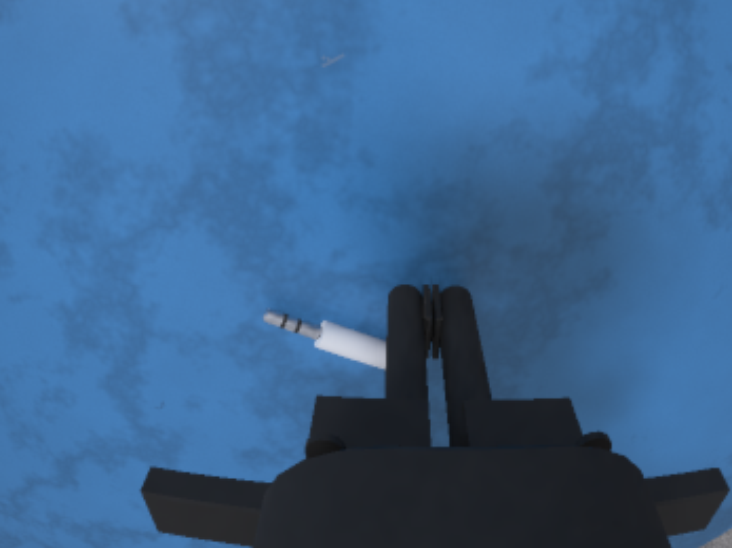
Prompt: What's the z-distance of the spot at (x=612, y=222) from the camera, in cm?
Response: 12.9 cm.

Prompt: Say the depth of the plug at (x=334, y=338). (in cm)
Response: 13.1 cm.

Prompt: Can you see whether the spot at (x=416, y=334) or the spot at (x=638, y=264) is farther from the camera?
Response: The spot at (x=638, y=264).

Prompt: Is the spot at (x=697, y=315) set back farther from the camera than the spot at (x=718, y=131)?
Response: Yes.

